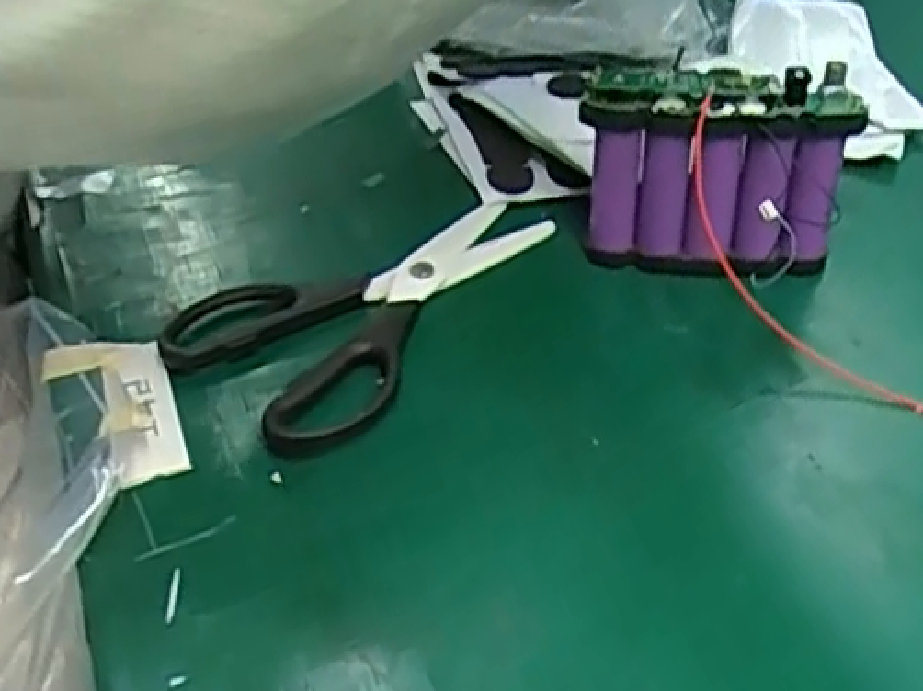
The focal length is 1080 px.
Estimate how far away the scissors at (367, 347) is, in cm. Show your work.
Edges: (161, 360), (555, 229)
Physical size parallel to the image plane ≈ 18.5 cm
Size in the image = √((555 - 161)² + (360 - 229)²) = 415 px
Distance = focal length × physical size / size in the image = 1080 × 18.5 / 415 = 48.1 cm
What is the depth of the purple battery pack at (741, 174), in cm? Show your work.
Edges: (581, 121), (867, 121)
Physical size parallel to the image plane ≈ 12.6 cm
Size in the image = 867 - 581 = 286 px
Distance = focal length × physical size / size in the image = 1080 × 12.6 / 286 = 47.6 cm
